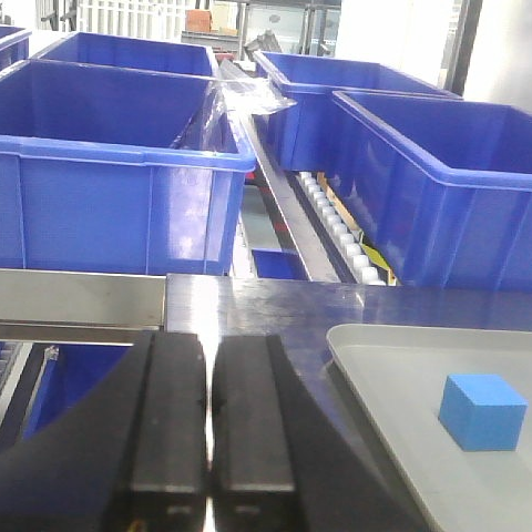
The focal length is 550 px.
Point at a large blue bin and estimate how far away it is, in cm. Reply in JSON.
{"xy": [451, 183], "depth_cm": 57.8}
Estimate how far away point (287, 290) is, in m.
0.570
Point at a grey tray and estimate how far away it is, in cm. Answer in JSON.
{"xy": [395, 368], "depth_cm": 43.3}
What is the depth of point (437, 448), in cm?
34.5
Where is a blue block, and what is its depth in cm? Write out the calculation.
Location: (481, 412)
Edges: (483, 375), (483, 450)
Apparent size = 450 - 375 = 75 px
True size ≈ 4.6 cm
Depth = focal length · true size / apparent size = 550 · 4.6 / 75 = 33.7 cm
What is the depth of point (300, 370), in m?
0.429
